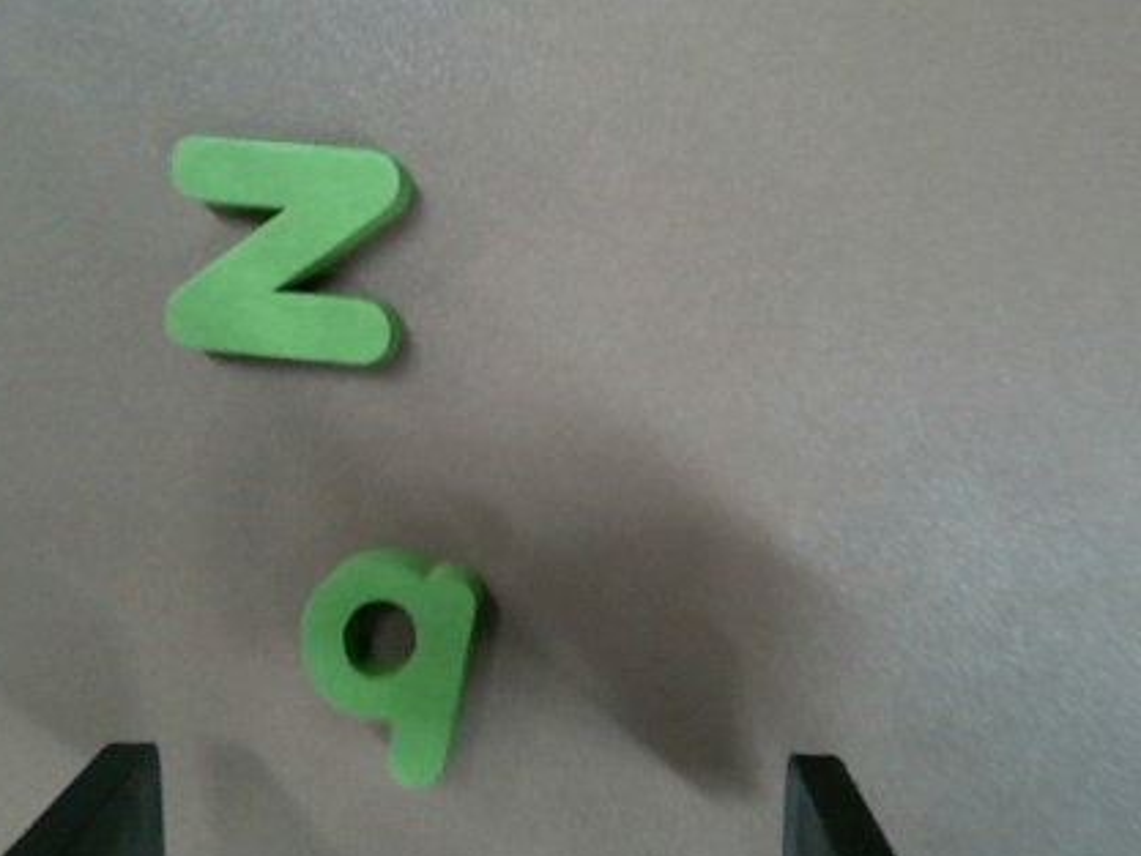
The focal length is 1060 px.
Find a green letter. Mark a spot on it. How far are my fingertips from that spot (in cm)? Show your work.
Where the fingertips would meet: pixel (475, 803), depth ≈ 16.4 cm
Green letter: pixel (329, 198), depth ≈ 14.6 cm
Ahead = object depth - fingertip depth = 14.6 - 16.4 = -1.8 cm
Right of the fingertips ≈ -1.9 cm
Down from the fingertips ≈ -9.0 cm
Straight-line distance = √(ahead² + right² + down²) = √((-1.8)² + (-1.9)² + (-9.0)²) = 9.4 cm
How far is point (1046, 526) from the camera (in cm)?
15.5
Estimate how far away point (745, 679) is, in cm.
16.0
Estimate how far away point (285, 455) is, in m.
0.16
